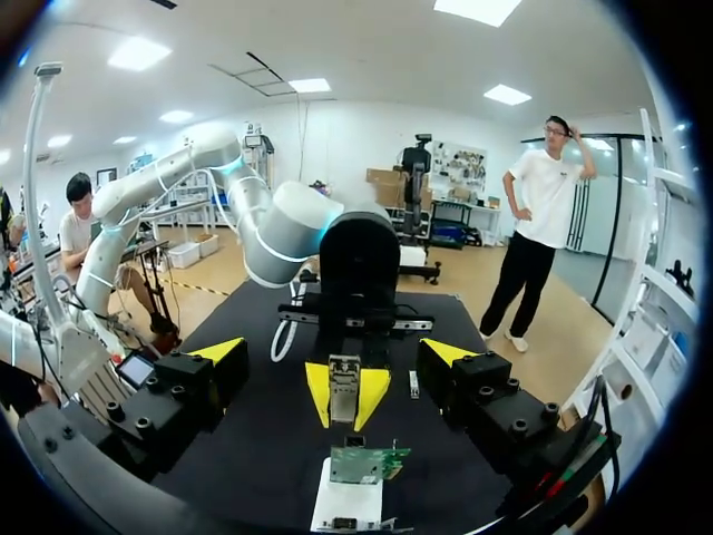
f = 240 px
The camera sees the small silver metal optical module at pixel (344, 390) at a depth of 0.1 m.
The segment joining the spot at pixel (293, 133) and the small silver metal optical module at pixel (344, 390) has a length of 4.3 m.
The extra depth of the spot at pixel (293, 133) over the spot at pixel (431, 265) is 0.9 m.
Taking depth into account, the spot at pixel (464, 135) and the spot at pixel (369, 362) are 4.4 m apart.
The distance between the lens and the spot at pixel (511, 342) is 1.4 m.
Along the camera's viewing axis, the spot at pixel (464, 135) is 3.3 m out.
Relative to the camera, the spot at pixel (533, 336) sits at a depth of 1.4 m.
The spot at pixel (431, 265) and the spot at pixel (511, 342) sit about 1.5 m from each other.
